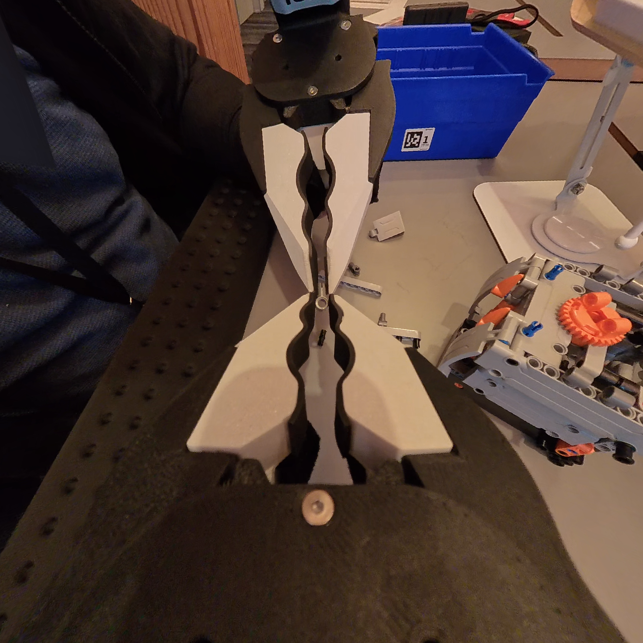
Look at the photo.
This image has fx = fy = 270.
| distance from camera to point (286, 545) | 4.5 centimeters |
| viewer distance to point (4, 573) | 15.4 centimeters |
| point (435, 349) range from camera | 24.8 centimeters |
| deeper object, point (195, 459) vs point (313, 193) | Point (313, 193) |
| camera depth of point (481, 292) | 20.8 centimeters |
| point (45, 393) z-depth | 21.4 centimeters |
